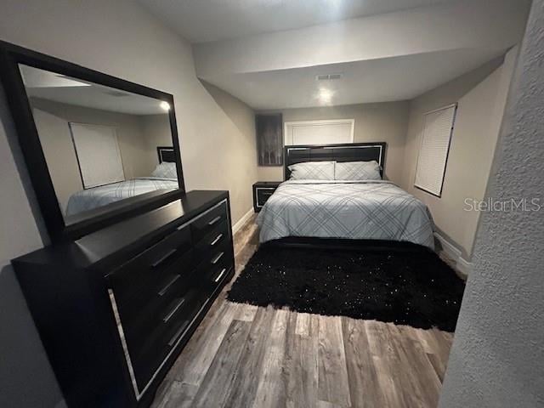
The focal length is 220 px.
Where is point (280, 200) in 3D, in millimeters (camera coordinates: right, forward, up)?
(110, 2719, 47)

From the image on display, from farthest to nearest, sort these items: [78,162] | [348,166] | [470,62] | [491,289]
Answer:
[348,166] → [470,62] → [78,162] → [491,289]

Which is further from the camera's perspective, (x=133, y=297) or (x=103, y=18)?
(x=103, y=18)

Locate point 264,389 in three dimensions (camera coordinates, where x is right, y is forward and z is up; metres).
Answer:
(-0.04, 1.23, -1.03)

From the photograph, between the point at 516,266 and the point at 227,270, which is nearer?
the point at 516,266

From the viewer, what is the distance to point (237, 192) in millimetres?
3584

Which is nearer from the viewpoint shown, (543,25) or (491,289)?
(543,25)

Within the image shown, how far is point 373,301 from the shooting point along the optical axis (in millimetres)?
1845

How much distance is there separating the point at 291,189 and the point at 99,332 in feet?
8.33

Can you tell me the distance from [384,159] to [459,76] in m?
1.75

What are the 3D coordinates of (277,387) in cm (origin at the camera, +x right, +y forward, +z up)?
(3, 124, -103)

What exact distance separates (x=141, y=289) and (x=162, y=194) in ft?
2.97

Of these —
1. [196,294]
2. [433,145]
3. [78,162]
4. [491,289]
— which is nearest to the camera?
[491,289]

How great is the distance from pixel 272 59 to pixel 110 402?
104 inches

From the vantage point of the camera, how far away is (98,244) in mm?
1075

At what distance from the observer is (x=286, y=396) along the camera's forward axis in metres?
1.19

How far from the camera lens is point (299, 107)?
425 cm

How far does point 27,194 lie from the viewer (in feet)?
3.30

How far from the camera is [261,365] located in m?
1.37

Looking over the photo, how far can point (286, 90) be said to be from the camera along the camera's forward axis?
9.59 ft

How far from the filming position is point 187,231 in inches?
57.9

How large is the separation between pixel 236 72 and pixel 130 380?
247cm

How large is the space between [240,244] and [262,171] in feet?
7.03
